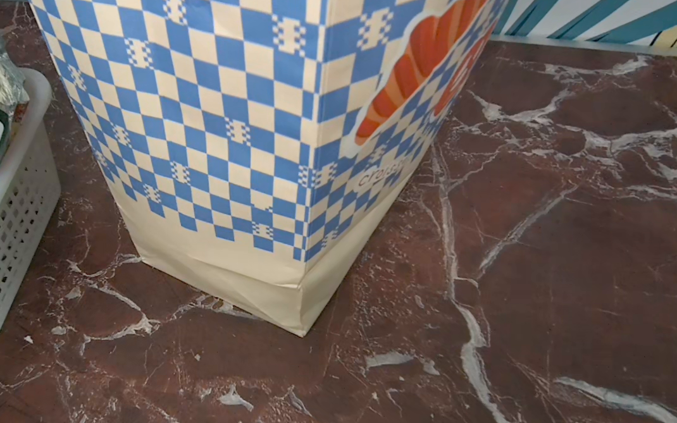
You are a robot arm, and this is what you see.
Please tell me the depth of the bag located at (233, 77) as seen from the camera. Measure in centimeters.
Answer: 17 cm
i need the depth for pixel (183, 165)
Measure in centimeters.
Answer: 21 cm
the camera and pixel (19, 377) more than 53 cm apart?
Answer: Nope
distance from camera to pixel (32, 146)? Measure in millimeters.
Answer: 302 mm
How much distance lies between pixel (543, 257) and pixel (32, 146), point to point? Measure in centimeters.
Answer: 41 cm
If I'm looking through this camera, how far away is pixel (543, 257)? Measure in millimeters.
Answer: 371 mm
